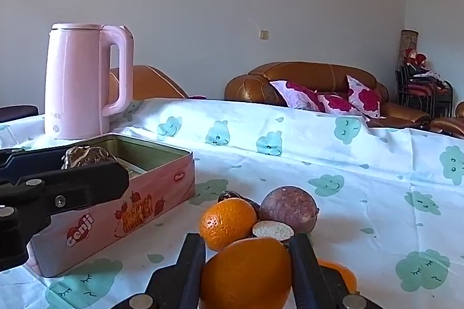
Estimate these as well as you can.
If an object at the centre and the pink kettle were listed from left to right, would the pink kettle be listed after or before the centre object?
Before.
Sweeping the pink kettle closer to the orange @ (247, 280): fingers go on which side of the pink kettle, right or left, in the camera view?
Left.
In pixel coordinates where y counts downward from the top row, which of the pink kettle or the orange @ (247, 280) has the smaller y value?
The pink kettle.
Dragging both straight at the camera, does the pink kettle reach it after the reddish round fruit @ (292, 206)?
Yes.
